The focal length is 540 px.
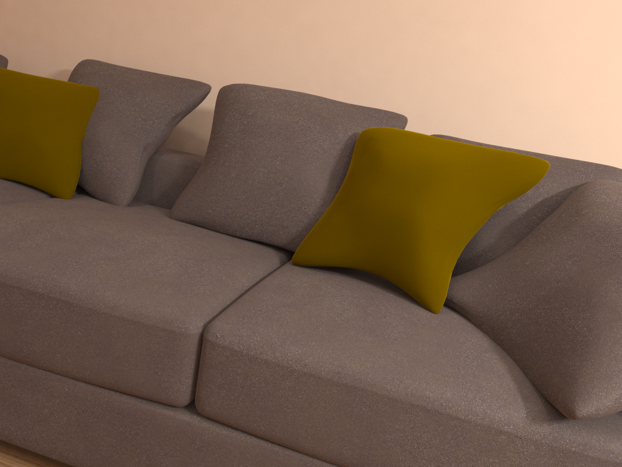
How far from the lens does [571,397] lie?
1.04 meters

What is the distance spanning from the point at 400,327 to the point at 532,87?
1452 millimetres

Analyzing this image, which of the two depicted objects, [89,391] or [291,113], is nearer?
[89,391]

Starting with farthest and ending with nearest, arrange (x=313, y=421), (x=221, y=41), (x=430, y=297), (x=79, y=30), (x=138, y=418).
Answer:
(x=79, y=30) → (x=221, y=41) → (x=430, y=297) → (x=138, y=418) → (x=313, y=421)

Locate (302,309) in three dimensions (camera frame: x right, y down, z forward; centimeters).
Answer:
(-2, 19, 139)

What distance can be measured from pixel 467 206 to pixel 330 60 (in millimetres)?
1240

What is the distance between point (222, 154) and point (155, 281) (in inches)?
29.1

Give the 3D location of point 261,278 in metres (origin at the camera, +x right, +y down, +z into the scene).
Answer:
(-0.15, 0.14, 1.66)

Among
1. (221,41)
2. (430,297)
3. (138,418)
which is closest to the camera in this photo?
(138,418)

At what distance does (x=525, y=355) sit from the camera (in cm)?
125

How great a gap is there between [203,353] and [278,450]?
0.28m

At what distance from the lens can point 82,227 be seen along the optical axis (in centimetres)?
166

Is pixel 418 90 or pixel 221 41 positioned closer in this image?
pixel 418 90

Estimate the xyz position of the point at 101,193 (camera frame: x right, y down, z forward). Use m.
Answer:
(-0.84, -0.16, 2.15)

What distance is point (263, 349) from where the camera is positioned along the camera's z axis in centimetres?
120

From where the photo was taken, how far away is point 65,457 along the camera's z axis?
4.62ft

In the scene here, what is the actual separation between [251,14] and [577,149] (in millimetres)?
1584

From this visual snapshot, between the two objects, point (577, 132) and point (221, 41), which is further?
point (221, 41)

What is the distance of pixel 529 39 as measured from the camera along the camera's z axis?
88.8 inches

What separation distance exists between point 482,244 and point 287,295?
65 centimetres

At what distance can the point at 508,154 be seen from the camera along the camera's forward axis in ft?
5.21

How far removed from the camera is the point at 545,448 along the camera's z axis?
108 centimetres

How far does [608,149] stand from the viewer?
226cm
